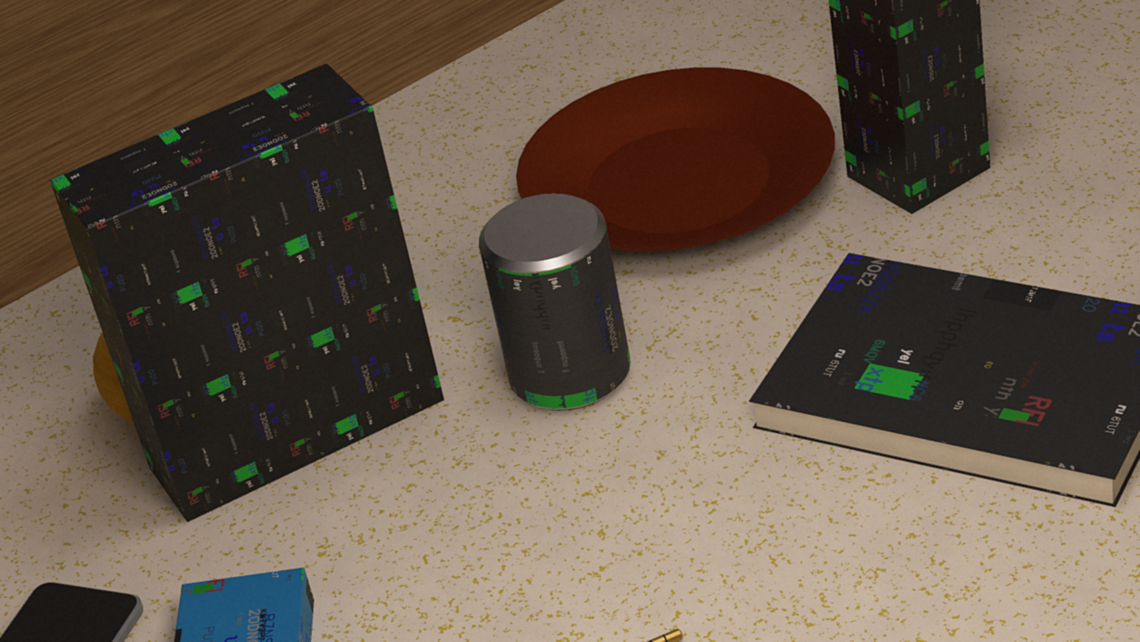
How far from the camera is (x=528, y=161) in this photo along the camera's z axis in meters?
1.62

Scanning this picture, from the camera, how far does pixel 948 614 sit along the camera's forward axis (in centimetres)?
126.6

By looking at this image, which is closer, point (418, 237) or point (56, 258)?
point (418, 237)

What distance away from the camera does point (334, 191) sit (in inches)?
53.46

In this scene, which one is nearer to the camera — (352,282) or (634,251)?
(352,282)

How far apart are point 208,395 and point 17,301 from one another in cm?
29.8

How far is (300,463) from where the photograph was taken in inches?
56.67

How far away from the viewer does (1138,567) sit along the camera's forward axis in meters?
1.27

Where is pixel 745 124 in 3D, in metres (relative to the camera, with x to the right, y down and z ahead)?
(0.118, -0.132, 1.642)

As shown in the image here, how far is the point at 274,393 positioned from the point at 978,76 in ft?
1.58

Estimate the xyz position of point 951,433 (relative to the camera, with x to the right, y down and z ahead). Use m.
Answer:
(0.209, 0.061, 1.345)

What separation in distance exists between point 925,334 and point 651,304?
0.604ft

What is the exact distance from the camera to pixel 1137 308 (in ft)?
4.61

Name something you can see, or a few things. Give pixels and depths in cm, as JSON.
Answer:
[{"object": "can", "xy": [555, 301], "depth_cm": 139.2}]

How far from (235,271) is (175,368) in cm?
6.5

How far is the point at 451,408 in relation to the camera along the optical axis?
146.4 cm

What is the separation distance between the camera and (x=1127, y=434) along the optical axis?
52.05 inches

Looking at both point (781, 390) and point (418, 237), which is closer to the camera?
point (781, 390)
